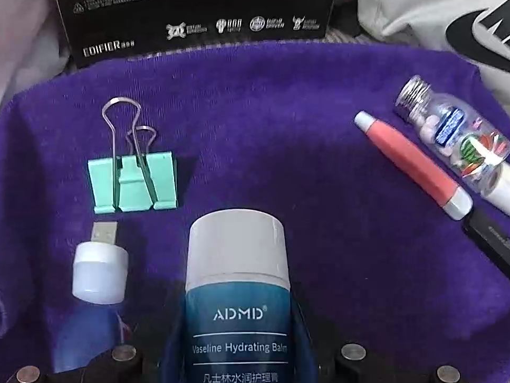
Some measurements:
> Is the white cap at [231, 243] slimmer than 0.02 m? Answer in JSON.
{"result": false}
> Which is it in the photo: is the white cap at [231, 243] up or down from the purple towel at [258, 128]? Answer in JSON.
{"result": "down"}
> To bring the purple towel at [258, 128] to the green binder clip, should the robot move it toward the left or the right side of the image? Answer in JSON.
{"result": "left"}
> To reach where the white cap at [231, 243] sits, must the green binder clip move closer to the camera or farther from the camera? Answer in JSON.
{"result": "closer"}
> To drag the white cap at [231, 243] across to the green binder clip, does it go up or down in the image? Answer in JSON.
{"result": "up"}
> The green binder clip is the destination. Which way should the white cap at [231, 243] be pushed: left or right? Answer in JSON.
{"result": "left"}
